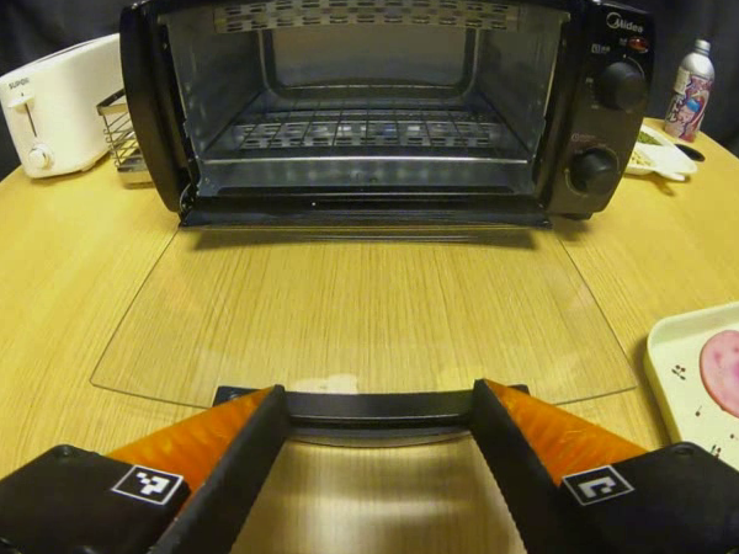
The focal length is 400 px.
The white square plate @ column 675, row 356 is at a depth of 176 mm.
The spot at column 123, row 249 is at a depth of 257 mm.
The door handle @ column 377, row 409 is at a depth of 158 mm.
The spray can @ column 691, row 91 is at a depth of 340 mm.
The black electric oven @ column 389, row 104 is at a depth of 363 mm.
The spot at column 625, row 320 is at a depth of 204 mm.
Out of the spot at column 187, row 245 and the spot at column 276, row 467, closest to the camera is the spot at column 276, row 467.
The spot at column 453, row 353 lies at roughly 197 mm from the camera.
